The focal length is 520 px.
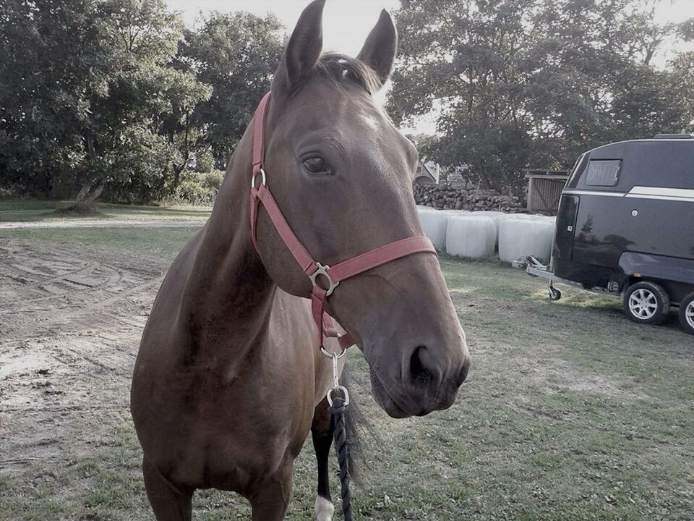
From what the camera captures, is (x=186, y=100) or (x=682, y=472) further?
(x=186, y=100)

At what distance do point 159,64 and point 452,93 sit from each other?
515 inches

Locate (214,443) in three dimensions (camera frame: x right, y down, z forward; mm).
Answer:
(-465, 640, 1813)

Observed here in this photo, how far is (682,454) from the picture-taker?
12.5 ft

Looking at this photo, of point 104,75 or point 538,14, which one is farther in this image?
point 538,14

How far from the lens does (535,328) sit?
7.06 m

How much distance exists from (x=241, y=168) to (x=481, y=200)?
19.7m

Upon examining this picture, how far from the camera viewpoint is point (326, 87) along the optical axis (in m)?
1.43

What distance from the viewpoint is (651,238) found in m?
7.48

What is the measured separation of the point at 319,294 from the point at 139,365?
1013 mm

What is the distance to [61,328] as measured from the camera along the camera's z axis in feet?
18.9

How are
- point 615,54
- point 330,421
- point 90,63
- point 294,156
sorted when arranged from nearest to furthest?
point 294,156
point 330,421
point 90,63
point 615,54

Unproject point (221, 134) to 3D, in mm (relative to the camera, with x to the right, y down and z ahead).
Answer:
(-6113, -6113, 25203)

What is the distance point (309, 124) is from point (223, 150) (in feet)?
89.7

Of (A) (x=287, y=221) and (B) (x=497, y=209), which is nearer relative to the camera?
(A) (x=287, y=221)

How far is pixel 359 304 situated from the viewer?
4.18ft

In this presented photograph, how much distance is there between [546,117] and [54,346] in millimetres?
20243

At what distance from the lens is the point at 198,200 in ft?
87.7

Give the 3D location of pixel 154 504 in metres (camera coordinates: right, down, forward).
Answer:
(-0.76, 0.96, 2.03)

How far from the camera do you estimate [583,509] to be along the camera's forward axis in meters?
3.14

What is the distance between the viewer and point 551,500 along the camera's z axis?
3.21 meters

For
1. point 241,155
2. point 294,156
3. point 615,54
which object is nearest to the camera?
point 294,156

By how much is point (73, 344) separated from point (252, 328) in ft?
14.6
